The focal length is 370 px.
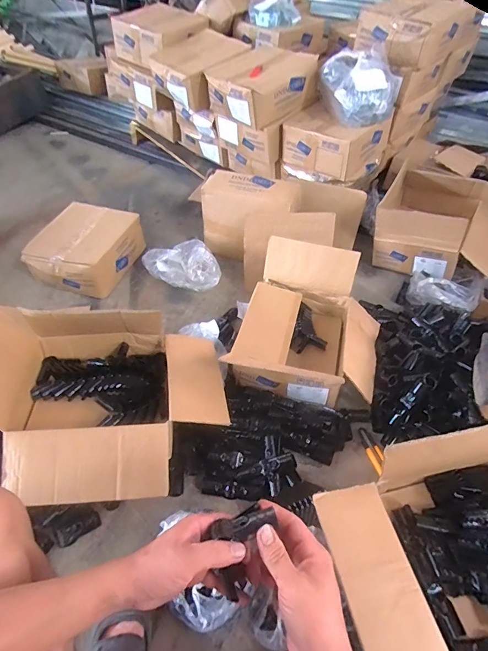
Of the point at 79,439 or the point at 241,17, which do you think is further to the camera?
the point at 241,17

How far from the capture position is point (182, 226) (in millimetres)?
1577

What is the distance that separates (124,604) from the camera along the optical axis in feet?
1.284

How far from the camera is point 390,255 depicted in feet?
4.364

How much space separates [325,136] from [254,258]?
0.483 meters

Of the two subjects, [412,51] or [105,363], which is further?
[412,51]

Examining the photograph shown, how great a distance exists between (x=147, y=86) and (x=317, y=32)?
2.934 ft

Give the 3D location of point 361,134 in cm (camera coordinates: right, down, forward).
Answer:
(39.8, -64.8, 126.1)

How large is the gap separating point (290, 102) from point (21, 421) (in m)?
1.349

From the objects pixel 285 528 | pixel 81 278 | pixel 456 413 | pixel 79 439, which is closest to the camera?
pixel 285 528

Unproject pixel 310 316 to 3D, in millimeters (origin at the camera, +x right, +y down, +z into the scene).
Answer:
(202, -26, 1133)

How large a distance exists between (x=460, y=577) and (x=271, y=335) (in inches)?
24.28

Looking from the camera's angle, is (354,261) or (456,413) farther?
(354,261)

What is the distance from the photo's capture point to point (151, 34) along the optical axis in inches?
63.35

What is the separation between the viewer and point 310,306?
118.0 centimetres

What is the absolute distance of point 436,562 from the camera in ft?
2.279

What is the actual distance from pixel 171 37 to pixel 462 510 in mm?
1990

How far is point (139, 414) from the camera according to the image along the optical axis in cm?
84.3

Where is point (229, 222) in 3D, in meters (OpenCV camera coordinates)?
(-0.052, -0.363, 1.318)

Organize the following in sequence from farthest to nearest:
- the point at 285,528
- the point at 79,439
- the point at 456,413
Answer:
the point at 456,413, the point at 79,439, the point at 285,528

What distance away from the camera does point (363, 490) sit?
28.27 inches

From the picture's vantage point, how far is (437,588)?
674 mm

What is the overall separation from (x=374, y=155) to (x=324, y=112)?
257mm
